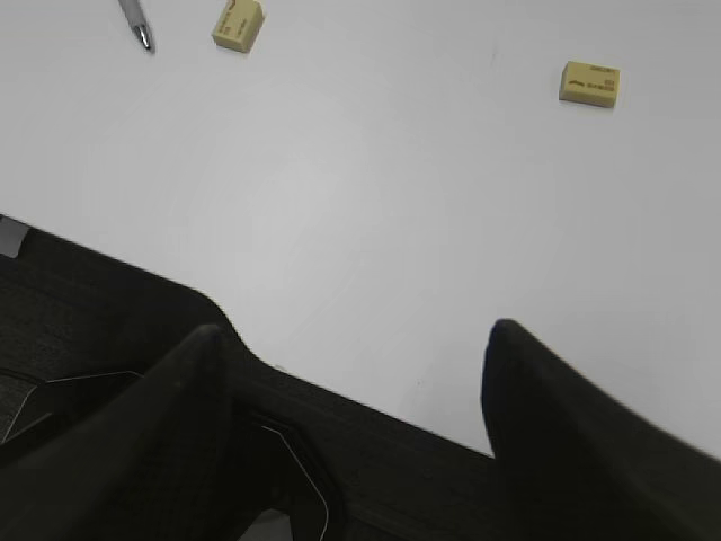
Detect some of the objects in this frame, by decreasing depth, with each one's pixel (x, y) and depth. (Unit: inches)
yellow wooden block: [238, 27], 14.0 in
yellow wooden block: [598, 86], 13.3 in

